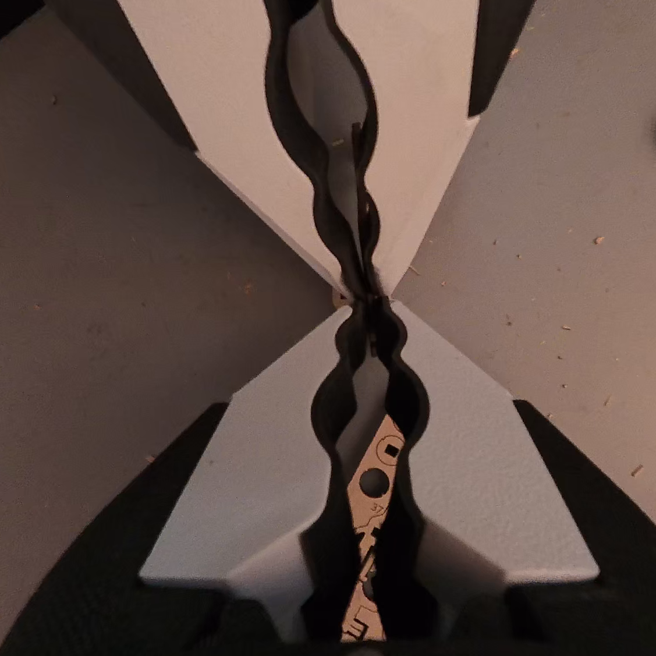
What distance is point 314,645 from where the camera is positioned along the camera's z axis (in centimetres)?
5.2

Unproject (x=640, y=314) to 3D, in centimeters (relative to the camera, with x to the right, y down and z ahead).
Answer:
(10.3, -0.4, 14.4)

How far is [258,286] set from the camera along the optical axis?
17.3 centimetres

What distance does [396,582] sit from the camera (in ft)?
0.498

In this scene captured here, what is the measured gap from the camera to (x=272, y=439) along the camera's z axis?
0.087 meters

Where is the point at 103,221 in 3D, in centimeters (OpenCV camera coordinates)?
(-8.2, -3.9, 18.8)

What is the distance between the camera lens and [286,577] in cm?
6.8

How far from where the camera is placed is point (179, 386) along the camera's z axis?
177 millimetres

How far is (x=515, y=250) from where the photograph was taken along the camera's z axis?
15.5cm

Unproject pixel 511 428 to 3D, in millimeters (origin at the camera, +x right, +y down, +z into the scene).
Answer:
(35, 20, 85)

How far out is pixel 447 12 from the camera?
0.081 metres

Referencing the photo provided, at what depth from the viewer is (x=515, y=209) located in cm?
15.5
